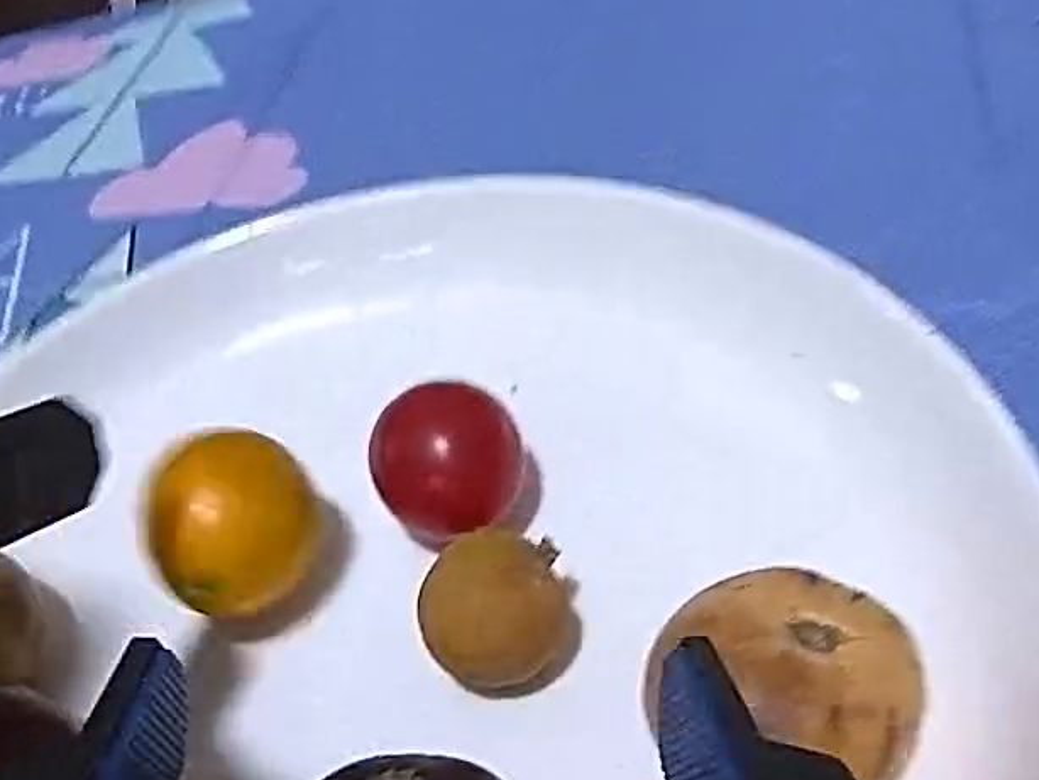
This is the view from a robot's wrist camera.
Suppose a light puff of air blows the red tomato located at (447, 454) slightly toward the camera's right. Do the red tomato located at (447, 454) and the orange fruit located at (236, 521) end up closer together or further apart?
Further apart
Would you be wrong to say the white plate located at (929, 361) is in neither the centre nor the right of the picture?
Yes
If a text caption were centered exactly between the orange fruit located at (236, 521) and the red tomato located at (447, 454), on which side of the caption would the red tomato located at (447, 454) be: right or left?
Right
